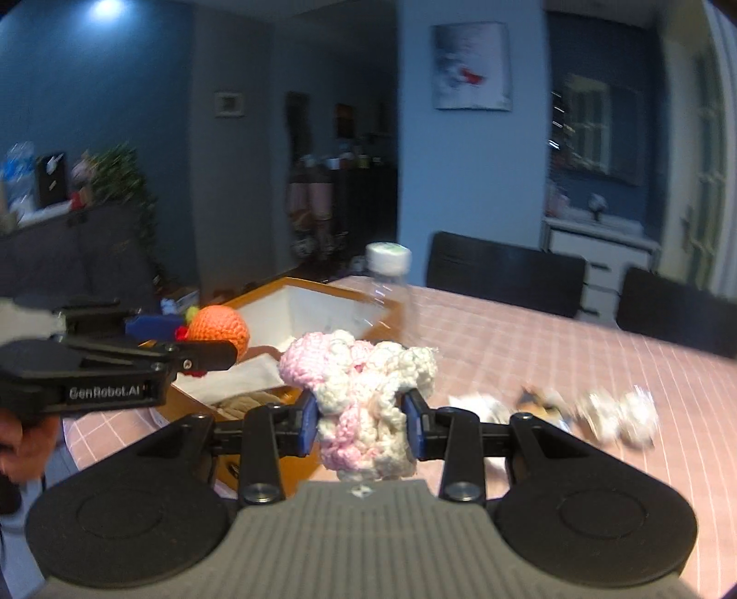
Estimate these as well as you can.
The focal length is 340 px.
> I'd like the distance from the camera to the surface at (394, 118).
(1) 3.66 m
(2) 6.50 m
(1)
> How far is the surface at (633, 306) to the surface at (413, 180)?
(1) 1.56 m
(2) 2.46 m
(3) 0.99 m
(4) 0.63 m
(1)
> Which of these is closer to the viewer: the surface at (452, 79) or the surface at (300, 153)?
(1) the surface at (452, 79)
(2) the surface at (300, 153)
(1)
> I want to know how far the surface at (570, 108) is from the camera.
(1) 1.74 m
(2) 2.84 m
(1)
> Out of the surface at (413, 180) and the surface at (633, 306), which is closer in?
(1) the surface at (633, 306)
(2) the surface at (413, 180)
(1)
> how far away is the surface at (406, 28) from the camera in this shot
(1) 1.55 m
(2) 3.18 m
(1)
